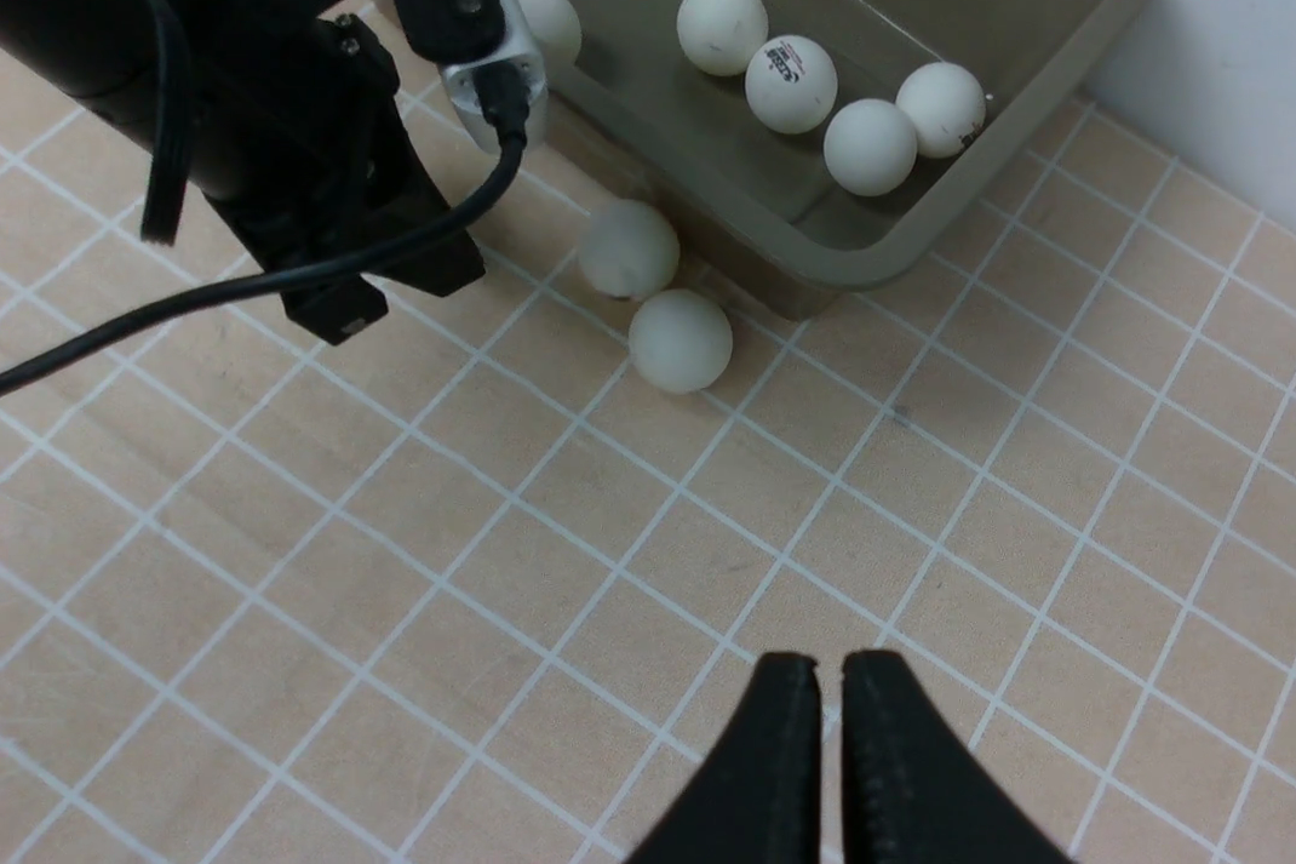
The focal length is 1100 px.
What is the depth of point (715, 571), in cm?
41.2
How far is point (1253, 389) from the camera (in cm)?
48.6
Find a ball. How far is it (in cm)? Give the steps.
Pixel: (944, 92)
Opposite edges: (914, 122), (982, 90)
Span in pixels = √((982 - 914)² + (122 - 90)²) = 75 px
Real span ≈ 3.3 cm
Distance = focal length · real span / span in pixels = 1100 · 3.3 / 75 = 48.4 cm
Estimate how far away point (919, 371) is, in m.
0.461
